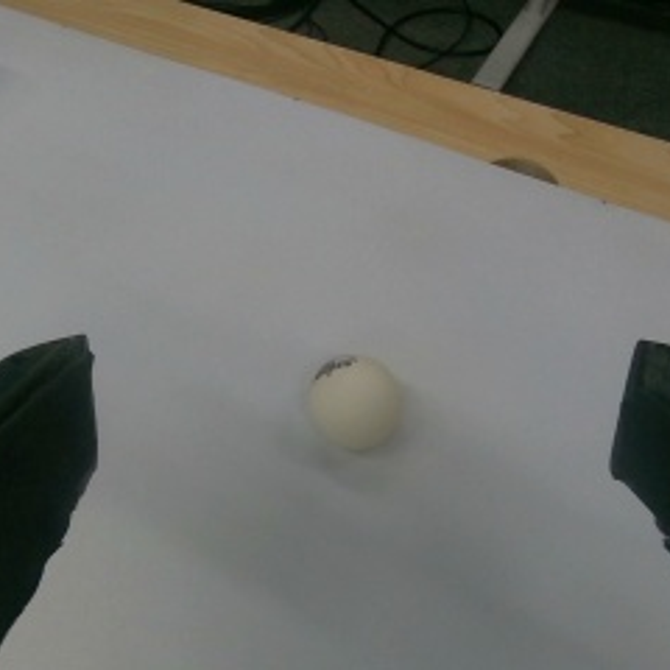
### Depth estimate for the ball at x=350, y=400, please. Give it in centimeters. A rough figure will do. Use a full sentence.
The ball at x=350, y=400 has a depth from the camera of 24 centimetres.

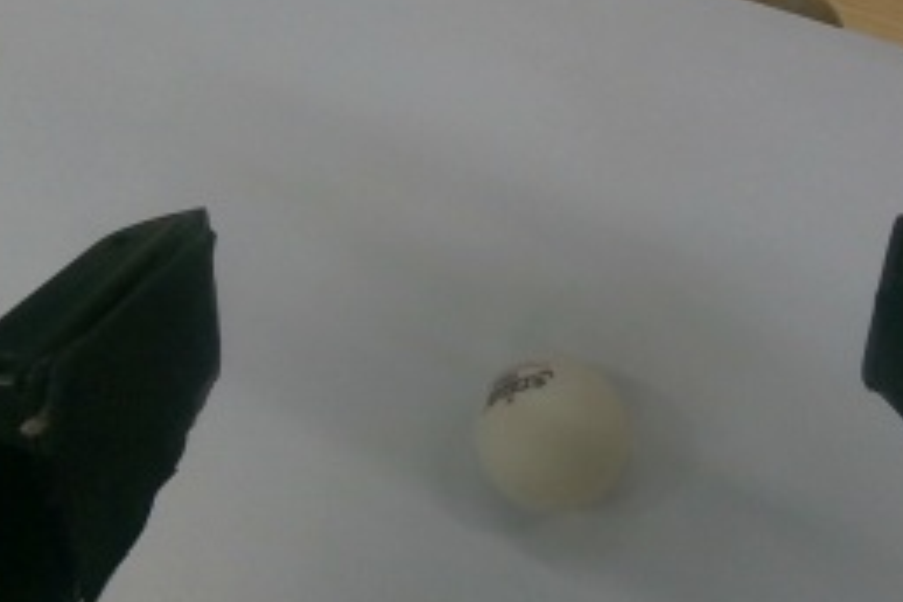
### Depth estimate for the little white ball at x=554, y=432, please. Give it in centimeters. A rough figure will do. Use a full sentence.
The little white ball at x=554, y=432 has a depth from the camera of 19 centimetres.

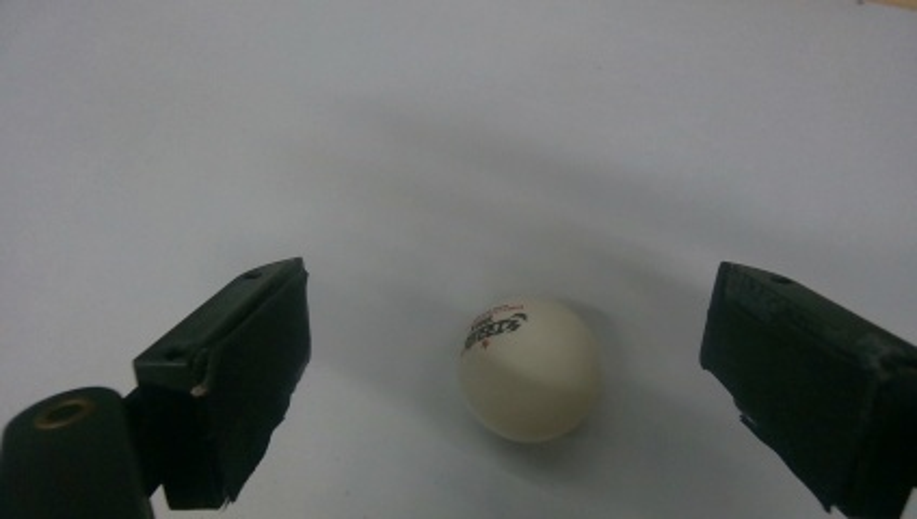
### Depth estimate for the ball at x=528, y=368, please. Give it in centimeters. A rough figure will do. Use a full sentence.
The ball at x=528, y=368 has a depth from the camera of 12 centimetres.

